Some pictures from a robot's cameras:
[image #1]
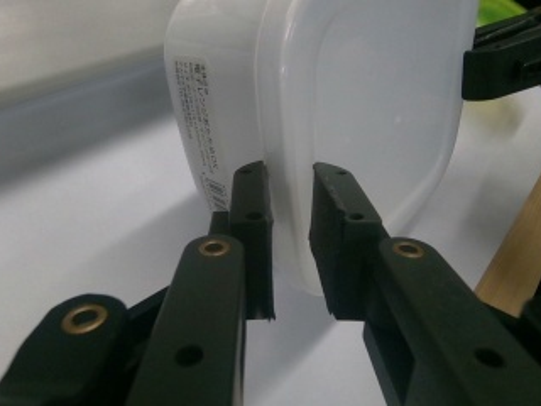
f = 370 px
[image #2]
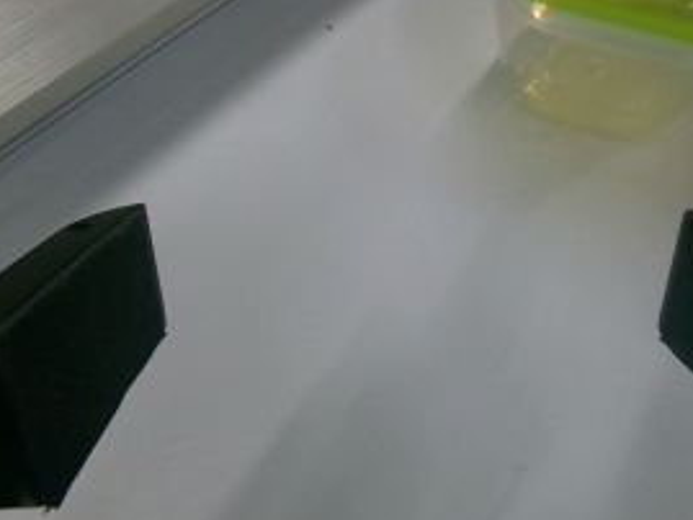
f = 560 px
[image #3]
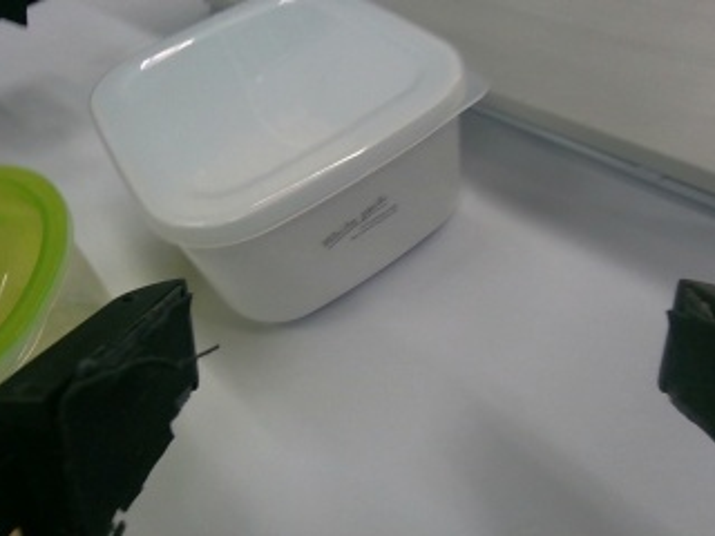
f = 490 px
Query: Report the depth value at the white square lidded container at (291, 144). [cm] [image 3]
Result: 15.2 centimeters
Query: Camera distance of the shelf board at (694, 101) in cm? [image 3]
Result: 19.1 centimeters
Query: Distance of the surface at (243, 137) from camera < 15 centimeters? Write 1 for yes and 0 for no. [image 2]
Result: 0
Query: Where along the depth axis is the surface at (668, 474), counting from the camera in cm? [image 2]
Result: 13.3 centimeters
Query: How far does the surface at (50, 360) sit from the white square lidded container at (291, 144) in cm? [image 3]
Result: 10.3 centimeters
